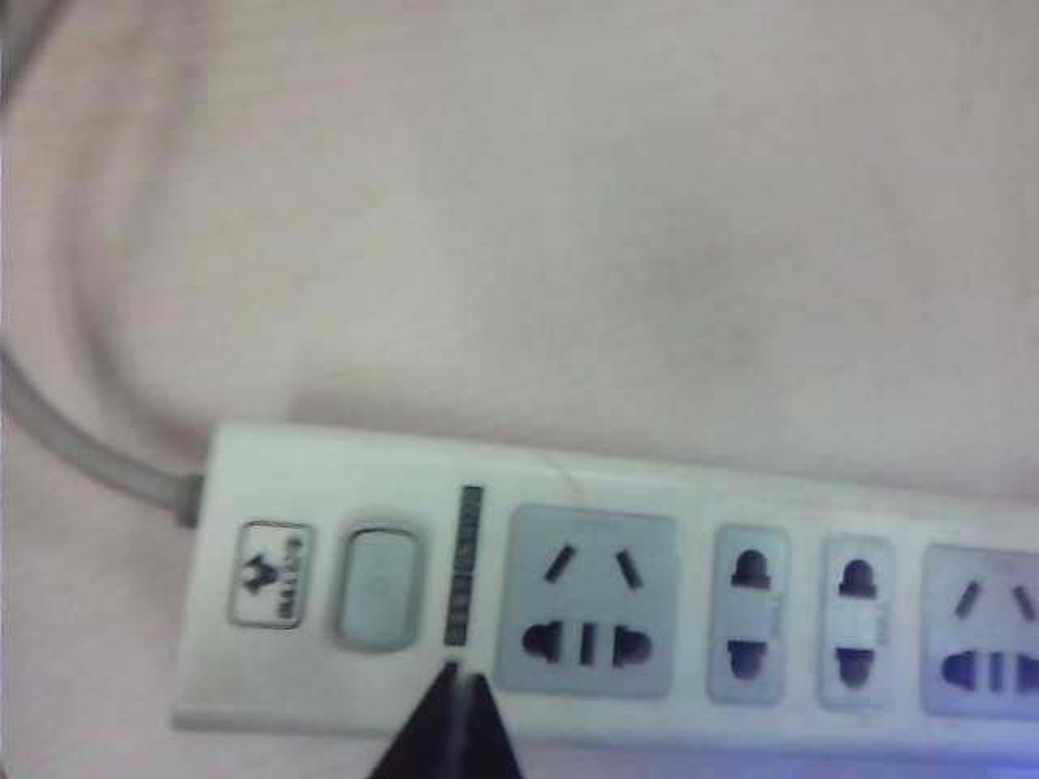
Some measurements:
Longest visible extent of the button seen at [380, 585] (cm)? A rough figure will do.
=> 2
